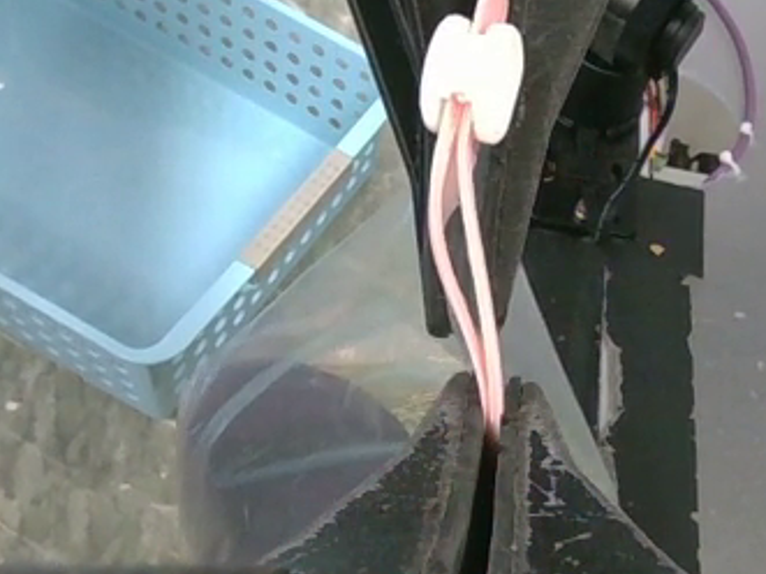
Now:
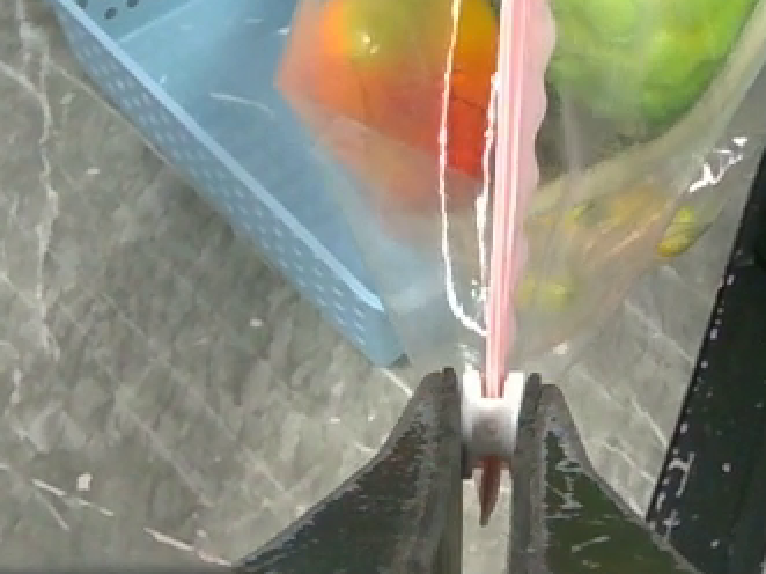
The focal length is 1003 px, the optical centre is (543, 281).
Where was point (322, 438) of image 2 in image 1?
[115, 509]
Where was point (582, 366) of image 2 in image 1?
[374, 367]
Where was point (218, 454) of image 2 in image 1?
[0, 557]
